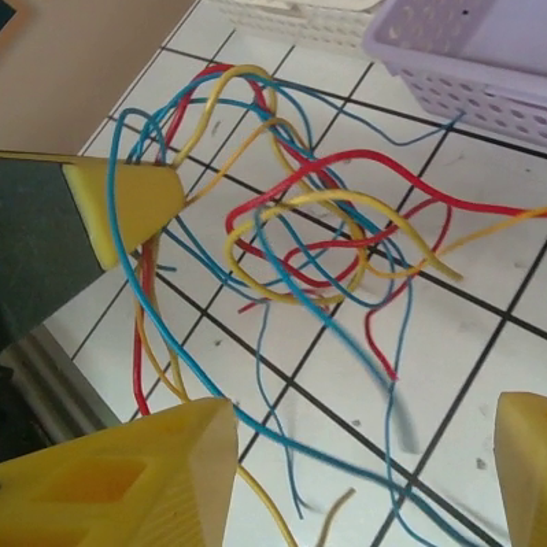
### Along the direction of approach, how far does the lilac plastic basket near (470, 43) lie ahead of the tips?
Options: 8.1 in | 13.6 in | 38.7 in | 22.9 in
13.6 in

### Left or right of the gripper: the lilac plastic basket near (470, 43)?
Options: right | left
right

